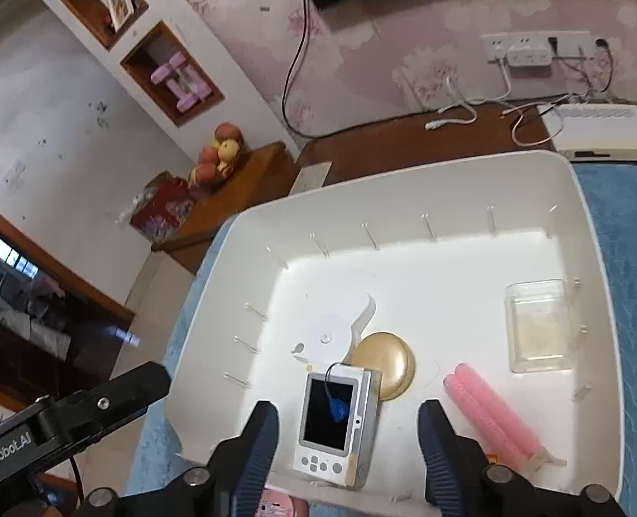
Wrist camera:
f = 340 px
The surface at (x=204, y=76) or the surface at (x=411, y=217): which one is nearer the camera? Between the surface at (x=204, y=76) and the surface at (x=411, y=217), the one that comes first in depth is the surface at (x=411, y=217).
In terms of depth, which comes first from the camera: the surface at (x=191, y=87) or the surface at (x=72, y=221)? Checking the surface at (x=191, y=87) against the surface at (x=72, y=221), the one with less depth is the surface at (x=191, y=87).
Depth estimate for the surface at (x=195, y=143), please. Use centimetres. The estimated depth of the surface at (x=195, y=143) from the camera is 123.4 cm.
Camera distance of the surface at (x=401, y=52)? Use centimetres. The surface at (x=401, y=52) sits 87.8 cm from the camera.
Distance of the surface at (x=494, y=411) from the lens? Use centimetres. From the lens, the surface at (x=494, y=411) is about 18.6 cm away.
How far would I have to move to get from the surface at (x=401, y=52) to the surface at (x=411, y=217) in a straight line? Use centimetres. The segment joining the surface at (x=401, y=52) and the surface at (x=411, y=217) has a length of 84.4 cm.
